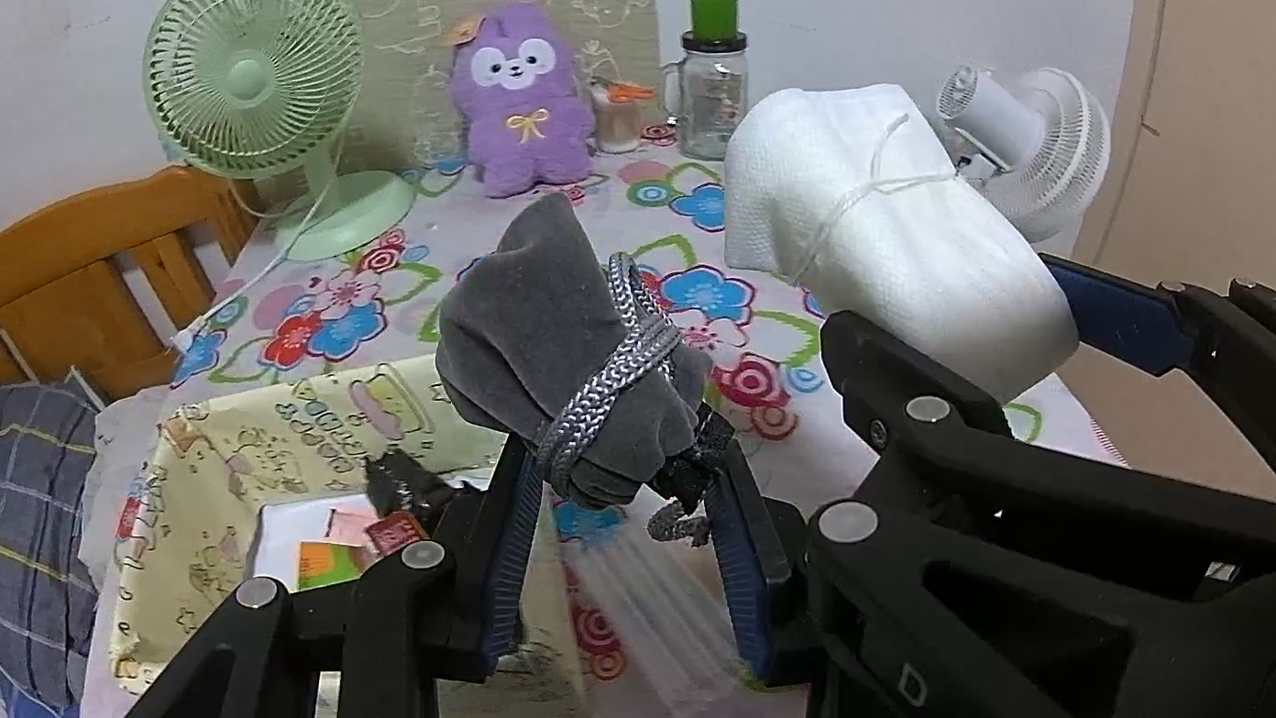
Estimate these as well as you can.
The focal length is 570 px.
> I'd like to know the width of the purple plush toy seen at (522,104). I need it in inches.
4.9 inches
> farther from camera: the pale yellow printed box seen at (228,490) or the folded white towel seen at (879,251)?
The pale yellow printed box
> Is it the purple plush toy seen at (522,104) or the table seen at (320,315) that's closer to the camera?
The table
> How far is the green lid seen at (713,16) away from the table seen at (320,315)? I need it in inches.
19.0 inches
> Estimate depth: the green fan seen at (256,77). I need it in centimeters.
36.7 centimeters
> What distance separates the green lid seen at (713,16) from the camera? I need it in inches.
20.7 inches
